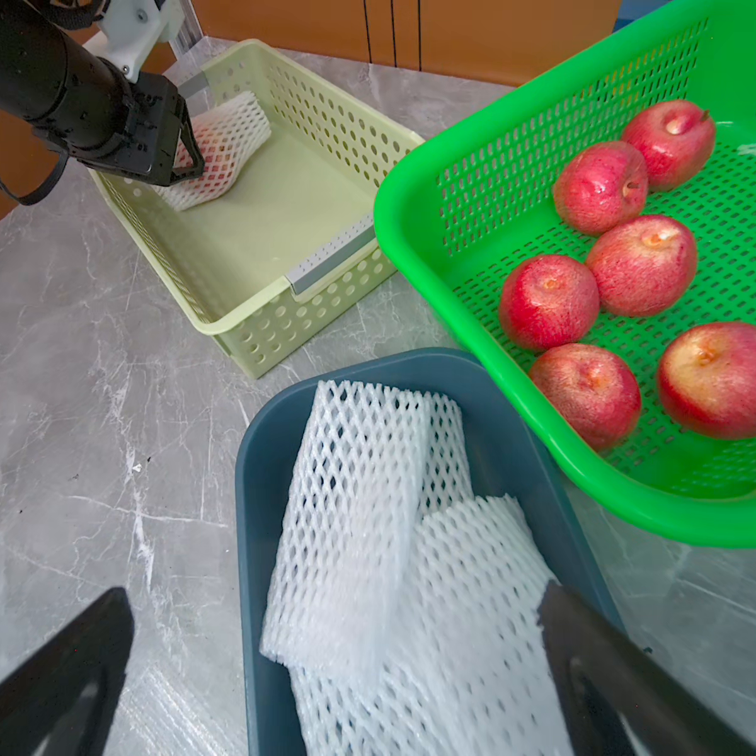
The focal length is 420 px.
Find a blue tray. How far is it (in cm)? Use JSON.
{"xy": [512, 465], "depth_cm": 24.3}
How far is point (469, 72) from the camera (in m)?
0.51
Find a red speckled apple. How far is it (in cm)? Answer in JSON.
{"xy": [584, 379], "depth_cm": 23.9}
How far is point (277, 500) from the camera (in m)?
0.27
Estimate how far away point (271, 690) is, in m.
0.20
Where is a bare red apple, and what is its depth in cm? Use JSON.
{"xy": [731, 371], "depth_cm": 22.0}
